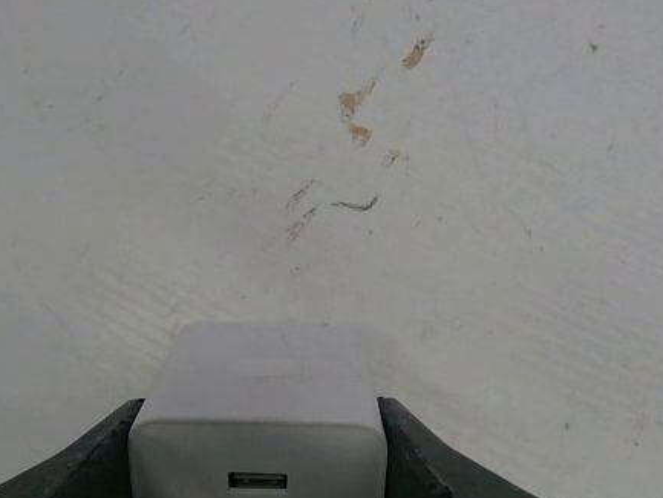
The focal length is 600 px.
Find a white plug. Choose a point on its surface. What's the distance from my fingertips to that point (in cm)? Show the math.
Where the fingertips would meet: pixel (264, 416), depth ≈ 14.8 cm
White plug: pixel (259, 442), depth ≈ 12.3 cm
Forward = object depth - fingertip depth = 12.3 - 14.8 = -2.5 cm
Right of the fingertips ≈ 0.0 cm
Down from the fingertips ≈ 0.1 cm
Distance = √(forward² + right² + down²) = √((-2.5)² + 0.0² + 0.1²) = 2.5 cm
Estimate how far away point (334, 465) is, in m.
0.124
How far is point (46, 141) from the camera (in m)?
0.215
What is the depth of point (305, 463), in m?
0.124
